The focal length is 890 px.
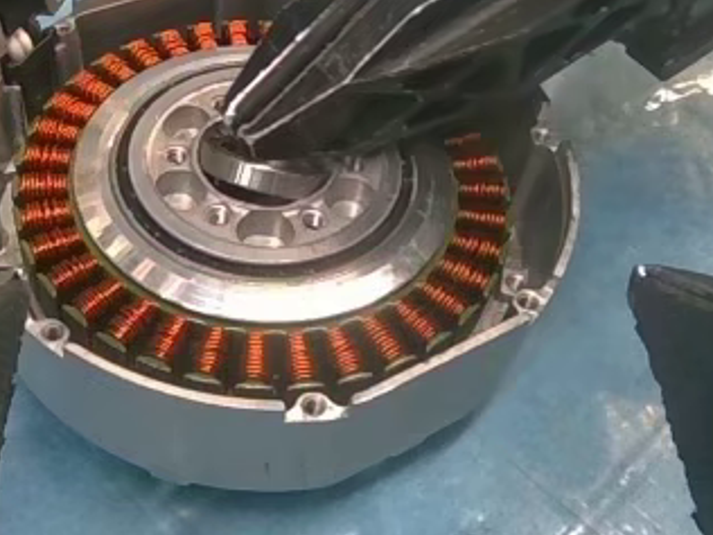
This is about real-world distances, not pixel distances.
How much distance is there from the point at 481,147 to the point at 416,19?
30mm

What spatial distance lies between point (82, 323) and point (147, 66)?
0.05 m

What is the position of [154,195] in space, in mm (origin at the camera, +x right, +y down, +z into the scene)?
(-29, -10, 126)

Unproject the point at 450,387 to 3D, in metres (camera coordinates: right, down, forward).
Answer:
(0.012, 0.015, 0.119)

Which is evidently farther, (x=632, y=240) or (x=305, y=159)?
(x=632, y=240)

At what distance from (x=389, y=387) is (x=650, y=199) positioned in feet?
0.30

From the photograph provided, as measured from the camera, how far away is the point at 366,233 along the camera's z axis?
5.09 inches

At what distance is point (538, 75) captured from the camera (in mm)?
137

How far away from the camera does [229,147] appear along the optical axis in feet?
0.43

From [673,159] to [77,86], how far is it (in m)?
0.12

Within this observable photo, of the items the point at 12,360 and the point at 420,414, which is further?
the point at 420,414

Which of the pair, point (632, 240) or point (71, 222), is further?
point (632, 240)

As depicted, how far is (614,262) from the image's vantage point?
167mm

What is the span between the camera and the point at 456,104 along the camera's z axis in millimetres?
135

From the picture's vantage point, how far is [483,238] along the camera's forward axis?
0.444ft

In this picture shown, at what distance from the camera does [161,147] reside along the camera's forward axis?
0.13 metres

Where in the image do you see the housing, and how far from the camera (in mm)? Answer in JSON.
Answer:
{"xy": [274, 323], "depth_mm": 119}

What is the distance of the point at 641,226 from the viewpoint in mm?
173
